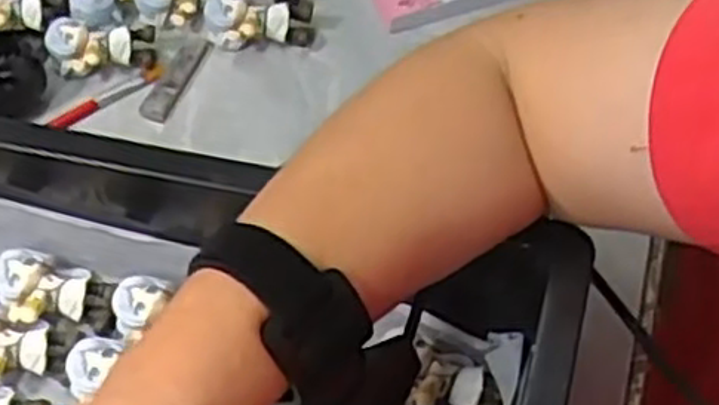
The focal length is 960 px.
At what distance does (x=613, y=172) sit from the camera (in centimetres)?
34.1

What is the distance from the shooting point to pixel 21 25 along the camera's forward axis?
0.559 m

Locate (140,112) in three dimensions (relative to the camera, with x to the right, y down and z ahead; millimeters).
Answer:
(-121, -49, 537)

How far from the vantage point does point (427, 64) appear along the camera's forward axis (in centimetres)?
36.0

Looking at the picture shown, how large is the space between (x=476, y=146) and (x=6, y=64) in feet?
1.037

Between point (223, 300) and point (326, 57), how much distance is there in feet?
0.890

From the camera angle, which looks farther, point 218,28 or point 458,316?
point 218,28

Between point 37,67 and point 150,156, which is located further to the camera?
point 37,67

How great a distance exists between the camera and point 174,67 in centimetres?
54.6

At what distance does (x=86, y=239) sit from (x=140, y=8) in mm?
163

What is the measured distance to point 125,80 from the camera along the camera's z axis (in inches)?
21.66

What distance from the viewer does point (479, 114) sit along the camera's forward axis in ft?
1.149

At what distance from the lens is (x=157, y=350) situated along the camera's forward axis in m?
0.286

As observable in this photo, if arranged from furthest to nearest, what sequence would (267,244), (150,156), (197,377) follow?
(150,156), (267,244), (197,377)

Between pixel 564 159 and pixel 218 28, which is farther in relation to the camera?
pixel 218 28

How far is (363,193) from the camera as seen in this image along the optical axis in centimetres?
33.1

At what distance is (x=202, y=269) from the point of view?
12.46 inches

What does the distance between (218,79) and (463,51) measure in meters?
0.219

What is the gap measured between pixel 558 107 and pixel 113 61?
0.970 ft

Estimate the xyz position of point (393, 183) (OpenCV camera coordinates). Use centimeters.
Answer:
(1.2, -0.6, 33.4)

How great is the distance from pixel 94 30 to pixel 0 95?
0.064m

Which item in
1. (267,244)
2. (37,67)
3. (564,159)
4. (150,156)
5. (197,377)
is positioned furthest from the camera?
(37,67)

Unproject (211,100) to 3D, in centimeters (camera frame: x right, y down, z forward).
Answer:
(-8.2, -5.6, 54.1)
